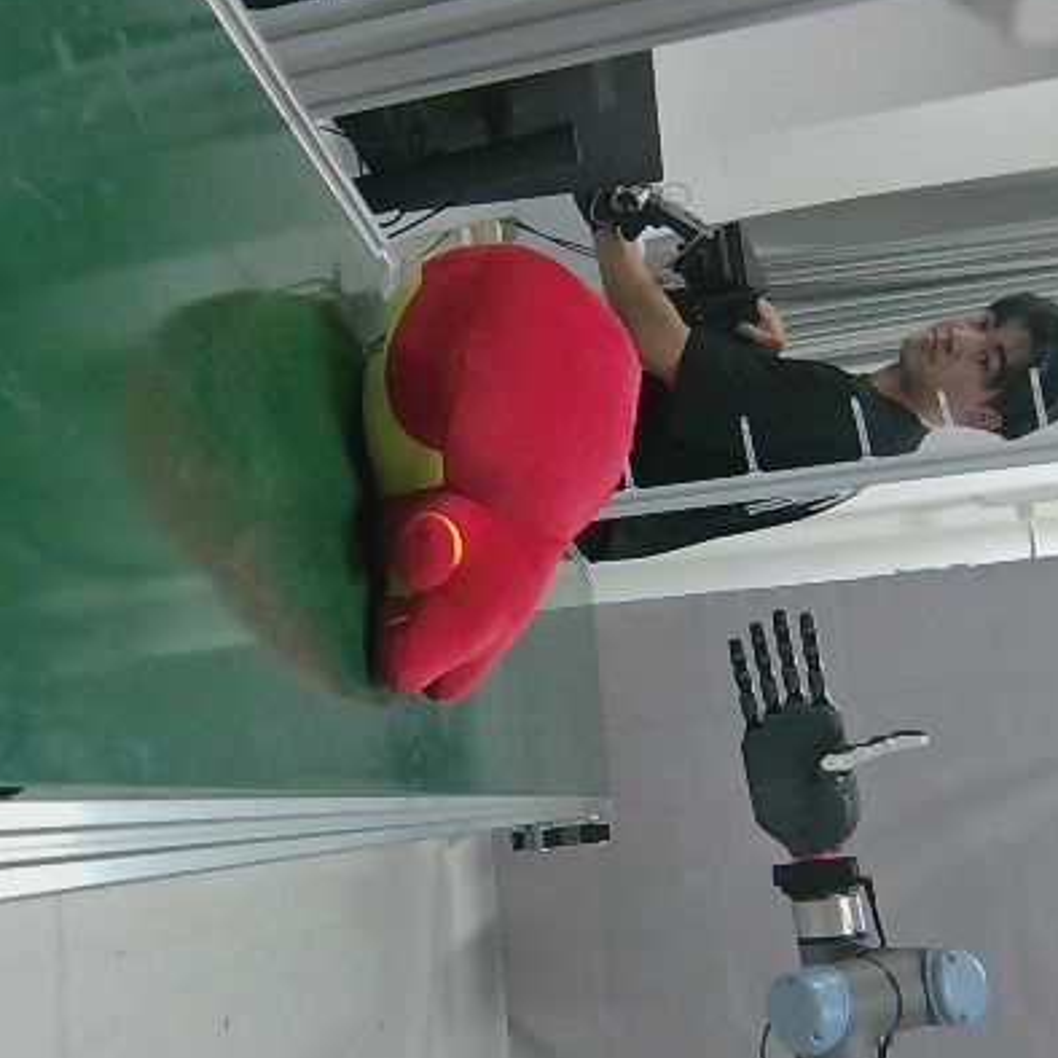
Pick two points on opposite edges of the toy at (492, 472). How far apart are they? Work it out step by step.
Physical size ≈ 10.3 cm
Opposite edges: (377, 472), (621, 472)
Apparent size = 621 − 377 = 244 px
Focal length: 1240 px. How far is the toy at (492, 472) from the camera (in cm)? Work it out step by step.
Distance from the camera = focal length × physical size / apparent size = 1240 × 10.3 / 244 = 52.3 cm
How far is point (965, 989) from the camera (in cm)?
117.9
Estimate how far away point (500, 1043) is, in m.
1.64
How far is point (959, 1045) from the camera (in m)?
1.54
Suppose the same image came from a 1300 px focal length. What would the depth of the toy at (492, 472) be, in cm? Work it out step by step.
Distance from the camera = focal length × physical size / apparent size = 1300 × 10.3 / 244 = 54.9 cm
